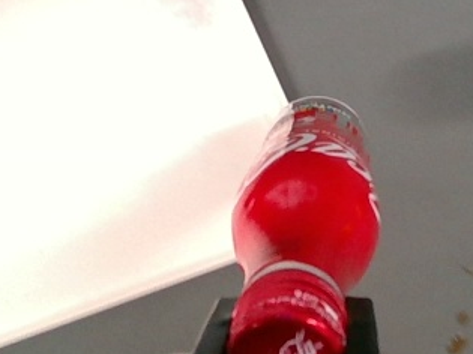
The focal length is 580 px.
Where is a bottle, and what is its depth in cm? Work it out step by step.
Position in the image: (302, 206)
Edges: (235, 252), (373, 257)
Size in the image = √((373 - 235)² + (257 - 252)²) = 138 px
Physical size ≈ 4.4 cm
Depth = focal length × physical size / size in the image = 580 × 4.4 / 138 = 18.5 cm
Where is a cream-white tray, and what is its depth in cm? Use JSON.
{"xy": [32, 146], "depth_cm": 43.7}
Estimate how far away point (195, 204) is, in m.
0.452
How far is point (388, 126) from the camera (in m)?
0.436
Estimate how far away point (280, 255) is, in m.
0.159
